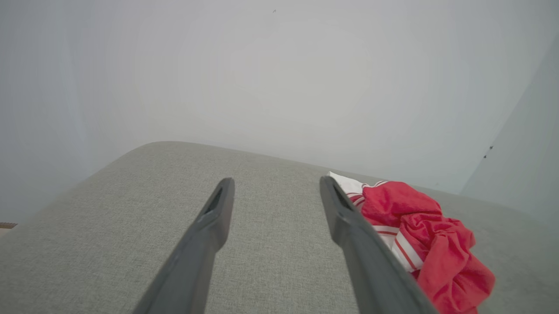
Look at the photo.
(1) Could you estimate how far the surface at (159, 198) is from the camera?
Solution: The depth is 32.9 cm.
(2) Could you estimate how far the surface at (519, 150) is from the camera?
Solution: The depth is 75.9 cm.
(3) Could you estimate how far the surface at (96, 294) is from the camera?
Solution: The depth is 19.9 cm.
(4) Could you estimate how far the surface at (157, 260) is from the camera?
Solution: The depth is 23.8 cm.
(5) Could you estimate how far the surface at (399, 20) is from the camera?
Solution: The depth is 55.2 cm.
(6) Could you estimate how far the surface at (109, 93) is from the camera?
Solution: The depth is 65.7 cm.
